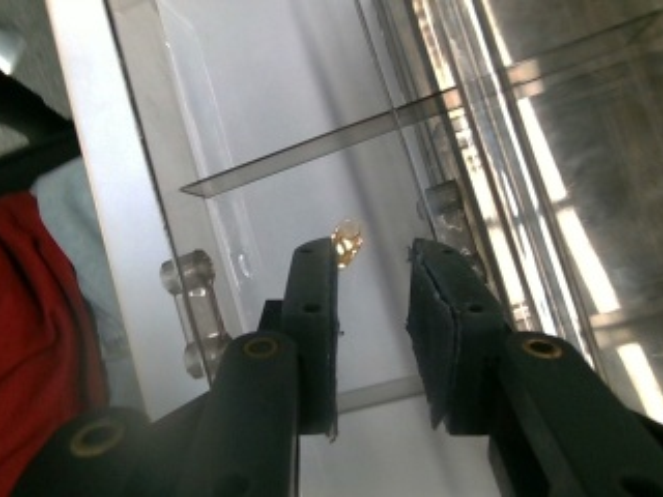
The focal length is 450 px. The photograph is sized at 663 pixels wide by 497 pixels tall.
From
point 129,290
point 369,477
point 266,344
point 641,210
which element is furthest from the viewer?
point 129,290

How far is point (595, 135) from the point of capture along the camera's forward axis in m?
0.182

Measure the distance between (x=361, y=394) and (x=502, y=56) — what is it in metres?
0.158

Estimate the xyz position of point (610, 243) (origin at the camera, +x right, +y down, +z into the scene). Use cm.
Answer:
(11.3, -0.2, 18.1)

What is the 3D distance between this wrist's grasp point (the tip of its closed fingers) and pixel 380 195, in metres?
0.092

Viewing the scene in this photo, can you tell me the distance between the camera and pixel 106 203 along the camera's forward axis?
0.738 ft

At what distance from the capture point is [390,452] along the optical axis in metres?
0.198

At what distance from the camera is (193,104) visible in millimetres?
214

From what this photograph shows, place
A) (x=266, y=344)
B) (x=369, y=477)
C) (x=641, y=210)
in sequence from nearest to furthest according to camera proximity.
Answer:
1. (x=266, y=344)
2. (x=641, y=210)
3. (x=369, y=477)

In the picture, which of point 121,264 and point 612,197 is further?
point 121,264

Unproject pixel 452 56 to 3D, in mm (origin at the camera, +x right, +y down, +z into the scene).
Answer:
(52, -82, 193)

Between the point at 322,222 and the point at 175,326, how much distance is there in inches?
3.46

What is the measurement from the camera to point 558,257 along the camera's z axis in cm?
18.4

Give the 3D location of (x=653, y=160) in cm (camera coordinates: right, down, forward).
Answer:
(12.9, -3.5, 17.8)

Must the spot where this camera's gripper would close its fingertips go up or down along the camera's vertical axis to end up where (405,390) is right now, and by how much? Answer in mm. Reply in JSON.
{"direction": "down", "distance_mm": 56}

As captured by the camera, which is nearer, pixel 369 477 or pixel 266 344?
pixel 266 344

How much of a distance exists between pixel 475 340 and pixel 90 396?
33.9 centimetres

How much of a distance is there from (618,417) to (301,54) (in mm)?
192

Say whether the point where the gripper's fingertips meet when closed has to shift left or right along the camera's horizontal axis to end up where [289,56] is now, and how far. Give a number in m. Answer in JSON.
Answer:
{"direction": "left", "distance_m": 0.029}

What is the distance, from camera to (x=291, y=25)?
20.6 cm

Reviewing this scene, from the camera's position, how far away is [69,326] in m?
0.325

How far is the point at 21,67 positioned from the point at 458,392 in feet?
4.144

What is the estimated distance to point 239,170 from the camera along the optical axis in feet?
0.688

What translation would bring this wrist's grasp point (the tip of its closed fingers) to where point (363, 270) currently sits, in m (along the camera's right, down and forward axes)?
(0.005, 0.003, 0.087)

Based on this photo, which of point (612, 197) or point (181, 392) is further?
point (181, 392)

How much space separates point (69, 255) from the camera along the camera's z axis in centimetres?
34.2

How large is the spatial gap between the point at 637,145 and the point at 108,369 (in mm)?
363
